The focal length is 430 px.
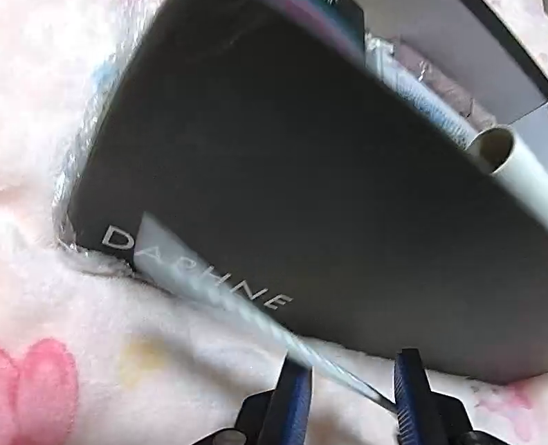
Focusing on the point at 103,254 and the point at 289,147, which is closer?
the point at 289,147

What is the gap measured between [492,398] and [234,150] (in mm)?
150

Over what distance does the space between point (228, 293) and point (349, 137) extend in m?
0.059

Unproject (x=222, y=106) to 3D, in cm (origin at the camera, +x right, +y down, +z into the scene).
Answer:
(-0.9, -2.0, 7.1)

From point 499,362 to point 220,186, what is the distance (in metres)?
0.124

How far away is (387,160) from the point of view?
2.94 inches

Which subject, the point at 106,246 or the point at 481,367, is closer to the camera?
the point at 106,246

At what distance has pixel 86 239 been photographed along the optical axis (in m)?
0.104

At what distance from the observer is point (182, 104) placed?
2.83 inches

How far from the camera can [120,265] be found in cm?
11.0

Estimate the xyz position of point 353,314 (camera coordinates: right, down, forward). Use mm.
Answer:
(23, 26, 119)

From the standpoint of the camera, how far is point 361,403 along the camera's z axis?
0.399 feet

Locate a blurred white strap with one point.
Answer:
(241, 307)

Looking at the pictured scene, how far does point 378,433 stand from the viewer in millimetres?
118

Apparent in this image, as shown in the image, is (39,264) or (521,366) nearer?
(39,264)

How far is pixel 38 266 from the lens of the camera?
0.093m

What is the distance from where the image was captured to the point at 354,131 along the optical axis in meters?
0.071
